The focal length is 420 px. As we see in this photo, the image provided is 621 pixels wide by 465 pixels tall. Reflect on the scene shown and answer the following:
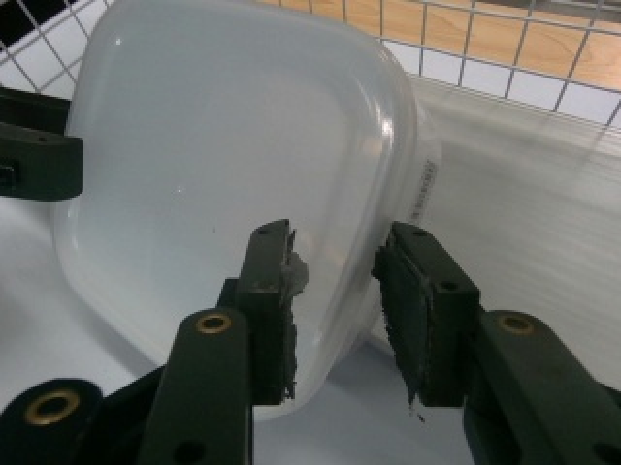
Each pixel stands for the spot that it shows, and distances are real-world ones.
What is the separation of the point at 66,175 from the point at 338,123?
9.9 centimetres

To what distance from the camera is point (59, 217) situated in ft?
0.567

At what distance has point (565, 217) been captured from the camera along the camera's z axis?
0.617 ft

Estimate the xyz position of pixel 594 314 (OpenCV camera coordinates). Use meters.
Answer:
(0.109, 0.032, 0.163)

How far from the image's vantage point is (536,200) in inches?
7.68

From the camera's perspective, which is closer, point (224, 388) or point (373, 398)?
point (224, 388)

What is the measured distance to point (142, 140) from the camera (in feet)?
0.474

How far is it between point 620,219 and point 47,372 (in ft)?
0.890

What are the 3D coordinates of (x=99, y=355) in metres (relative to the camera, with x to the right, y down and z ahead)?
(-0.102, 0.060, 0.201)

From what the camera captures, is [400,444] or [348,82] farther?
[400,444]

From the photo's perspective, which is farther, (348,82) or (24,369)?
(24,369)

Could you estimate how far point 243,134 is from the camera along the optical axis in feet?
0.387

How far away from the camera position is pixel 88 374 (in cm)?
19.6

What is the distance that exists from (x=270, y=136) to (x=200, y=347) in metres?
0.066

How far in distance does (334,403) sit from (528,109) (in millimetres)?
182

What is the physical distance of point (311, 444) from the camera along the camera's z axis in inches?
6.55

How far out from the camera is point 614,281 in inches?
6.64

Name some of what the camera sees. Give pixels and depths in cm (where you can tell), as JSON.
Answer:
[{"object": "container", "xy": [212, 124], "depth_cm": 12.6}, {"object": "white wire basket", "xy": [522, 59]}]
